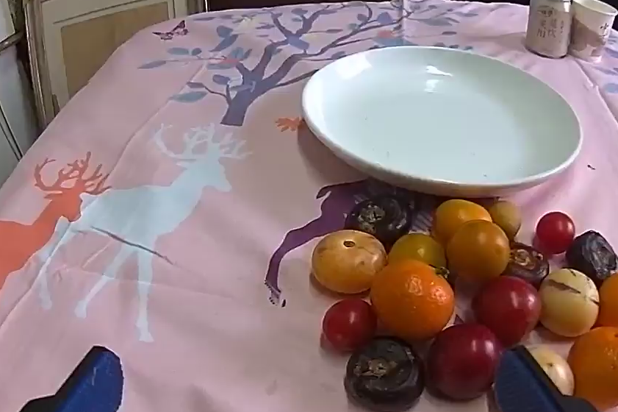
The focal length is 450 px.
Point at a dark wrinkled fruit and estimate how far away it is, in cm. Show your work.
Location: (385, 372)
Edge pixels: (345, 375), (423, 375)
Span in the image = 423 - 345 = 78 px
Actual span ~ 3.9 cm
Depth = focal length * actual span / span in the image = 450 * 3.9 / 78 = 22.5 cm
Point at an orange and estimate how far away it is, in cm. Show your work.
Location: (409, 296)
Edge pixels: (379, 270), (442, 329)
Span in the image = sqrt((442 - 379)**2 + (329 - 270)**2) = 86 px
Actual span ~ 4.4 cm
Depth = focal length * actual span / span in the image = 450 * 4.4 / 86 = 23.0 cm
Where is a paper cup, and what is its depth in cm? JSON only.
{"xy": [593, 17], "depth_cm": 48.4}
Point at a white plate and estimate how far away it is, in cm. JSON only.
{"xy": [417, 117], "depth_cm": 41.3}
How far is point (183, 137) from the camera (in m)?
0.42
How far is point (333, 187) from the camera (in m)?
0.35
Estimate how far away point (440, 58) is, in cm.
46.8
